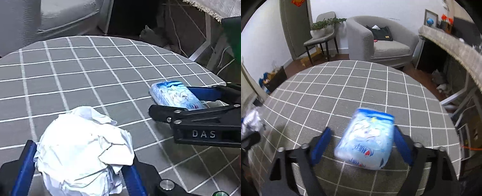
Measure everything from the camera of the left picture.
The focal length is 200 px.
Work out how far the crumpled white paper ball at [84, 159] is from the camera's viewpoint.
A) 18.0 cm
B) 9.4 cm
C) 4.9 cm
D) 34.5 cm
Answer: B)
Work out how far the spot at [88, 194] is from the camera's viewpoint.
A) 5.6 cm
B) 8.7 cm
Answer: B)
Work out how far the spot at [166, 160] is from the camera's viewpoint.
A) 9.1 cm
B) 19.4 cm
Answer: B)
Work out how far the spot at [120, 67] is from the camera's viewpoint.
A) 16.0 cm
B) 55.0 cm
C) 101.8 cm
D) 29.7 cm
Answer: D)
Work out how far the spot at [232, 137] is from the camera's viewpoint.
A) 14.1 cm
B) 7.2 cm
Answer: A)
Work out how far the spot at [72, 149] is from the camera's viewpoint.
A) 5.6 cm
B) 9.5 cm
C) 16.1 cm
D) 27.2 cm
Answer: B)
